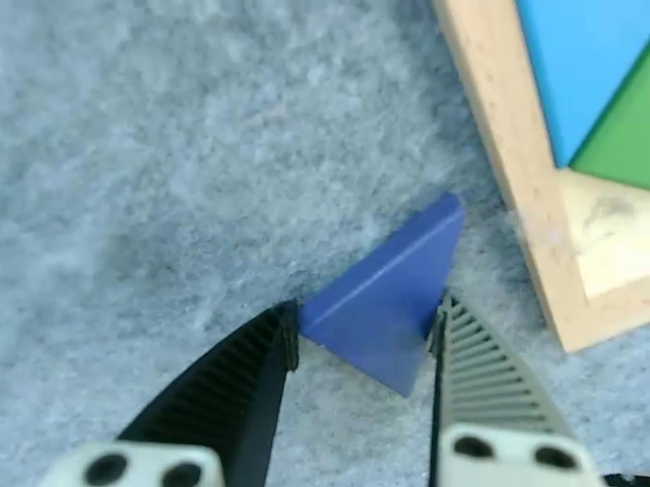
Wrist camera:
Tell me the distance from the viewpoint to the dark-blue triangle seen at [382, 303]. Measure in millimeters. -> About 110 mm from the camera.
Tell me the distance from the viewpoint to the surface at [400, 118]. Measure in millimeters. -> About 89 mm from the camera.
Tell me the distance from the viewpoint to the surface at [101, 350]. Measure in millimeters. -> About 118 mm from the camera.
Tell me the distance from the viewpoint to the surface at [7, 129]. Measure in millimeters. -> About 82 mm from the camera.
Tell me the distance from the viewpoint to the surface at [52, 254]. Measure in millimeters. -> About 98 mm from the camera.
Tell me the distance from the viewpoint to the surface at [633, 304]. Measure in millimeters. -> About 124 mm from the camera.
